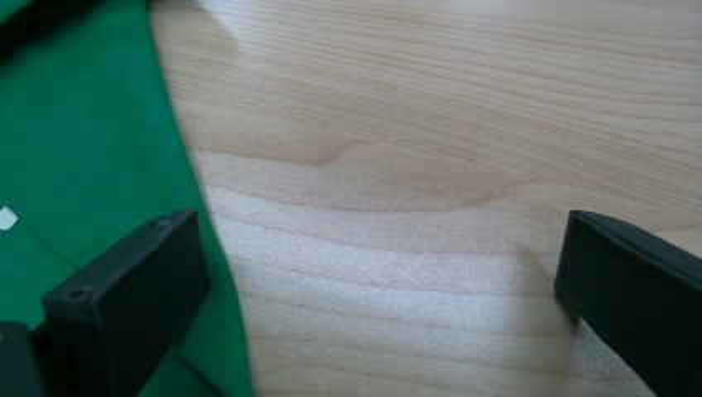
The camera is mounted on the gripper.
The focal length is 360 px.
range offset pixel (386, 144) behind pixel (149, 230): 0.043 meters
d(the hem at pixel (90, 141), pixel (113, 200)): 0.023 meters
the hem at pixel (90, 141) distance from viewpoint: 0.107 meters
